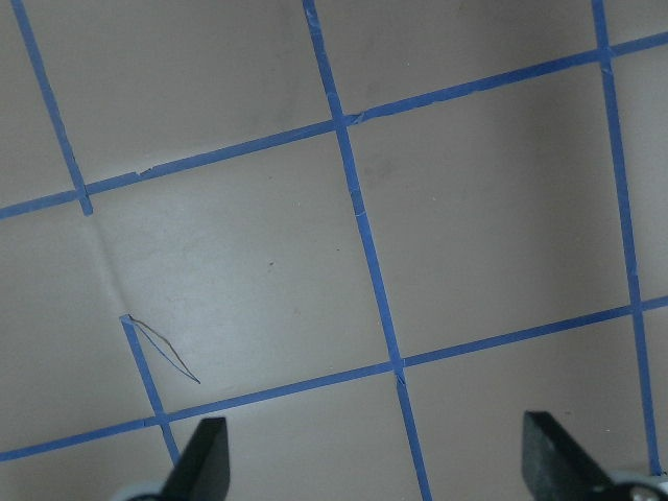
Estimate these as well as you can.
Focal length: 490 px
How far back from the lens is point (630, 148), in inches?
17.4 in.
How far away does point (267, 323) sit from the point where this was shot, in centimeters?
47.7 cm.
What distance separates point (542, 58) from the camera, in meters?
0.425 m.
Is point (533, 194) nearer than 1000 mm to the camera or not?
Yes.
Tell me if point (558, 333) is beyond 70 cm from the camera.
No.
